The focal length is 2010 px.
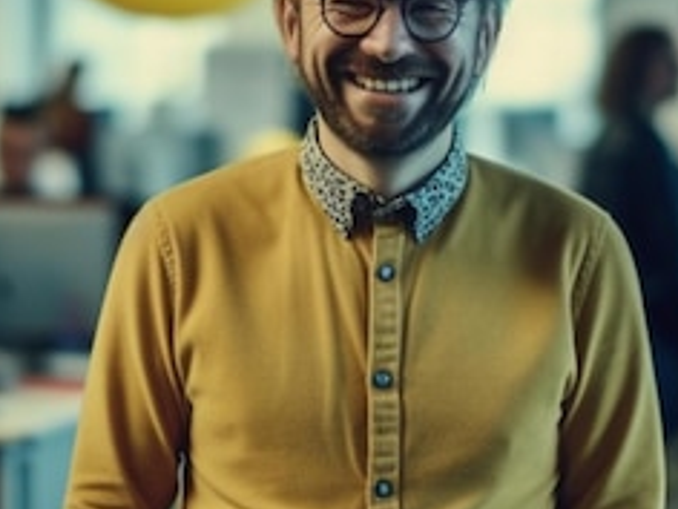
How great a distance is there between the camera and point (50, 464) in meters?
4.26

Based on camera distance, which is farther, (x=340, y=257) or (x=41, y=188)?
(x=41, y=188)

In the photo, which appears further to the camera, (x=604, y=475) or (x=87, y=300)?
(x=87, y=300)

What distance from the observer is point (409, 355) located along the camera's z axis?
1.81 meters

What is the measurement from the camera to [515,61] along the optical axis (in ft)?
43.4

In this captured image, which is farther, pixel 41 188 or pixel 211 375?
pixel 41 188

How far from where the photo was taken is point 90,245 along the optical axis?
470cm

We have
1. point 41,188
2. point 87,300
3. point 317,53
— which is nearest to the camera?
point 317,53

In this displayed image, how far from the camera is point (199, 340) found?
71.8 inches

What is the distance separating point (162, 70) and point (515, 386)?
1248 centimetres

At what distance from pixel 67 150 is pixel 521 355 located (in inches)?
299

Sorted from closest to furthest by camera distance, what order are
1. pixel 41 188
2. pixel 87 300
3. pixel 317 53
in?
pixel 317 53
pixel 87 300
pixel 41 188

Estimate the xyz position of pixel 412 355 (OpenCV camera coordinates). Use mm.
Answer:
(66, 90, 1807)

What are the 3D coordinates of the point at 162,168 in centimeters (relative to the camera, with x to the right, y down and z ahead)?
(-83, -41, 952)

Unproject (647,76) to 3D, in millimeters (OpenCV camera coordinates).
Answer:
(732, -422, 4753)

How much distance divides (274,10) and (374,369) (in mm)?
342

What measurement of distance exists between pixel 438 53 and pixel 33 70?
41.2 ft

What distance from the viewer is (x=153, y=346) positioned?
6.07ft

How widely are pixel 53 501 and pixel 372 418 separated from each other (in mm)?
2633

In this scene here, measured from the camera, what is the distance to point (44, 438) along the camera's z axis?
4.18 meters

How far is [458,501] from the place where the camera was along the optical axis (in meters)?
1.82

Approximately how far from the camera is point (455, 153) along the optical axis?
6.12 feet

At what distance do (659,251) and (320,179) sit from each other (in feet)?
9.42
